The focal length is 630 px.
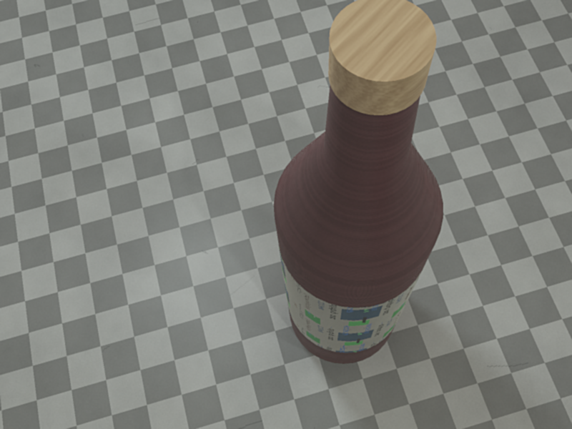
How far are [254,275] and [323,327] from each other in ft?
0.407

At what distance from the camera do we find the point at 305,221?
25.8cm

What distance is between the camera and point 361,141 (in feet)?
0.668

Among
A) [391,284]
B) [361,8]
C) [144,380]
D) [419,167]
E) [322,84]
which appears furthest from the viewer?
[322,84]

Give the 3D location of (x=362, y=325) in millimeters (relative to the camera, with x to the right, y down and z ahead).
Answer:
(41, 59, 336)

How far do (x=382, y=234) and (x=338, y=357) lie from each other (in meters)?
0.191

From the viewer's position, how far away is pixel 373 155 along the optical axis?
0.689 feet

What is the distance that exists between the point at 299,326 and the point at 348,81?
0.245m

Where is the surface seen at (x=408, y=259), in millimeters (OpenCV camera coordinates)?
(51, 19, 264)

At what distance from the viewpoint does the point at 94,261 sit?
1.566 ft

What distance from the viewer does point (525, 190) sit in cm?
48.5

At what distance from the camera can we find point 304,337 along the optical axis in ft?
1.355

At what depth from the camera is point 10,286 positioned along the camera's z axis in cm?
47.2

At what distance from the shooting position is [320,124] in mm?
516

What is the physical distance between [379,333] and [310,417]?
94mm

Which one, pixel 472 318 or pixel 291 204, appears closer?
pixel 291 204

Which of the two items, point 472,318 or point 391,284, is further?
point 472,318
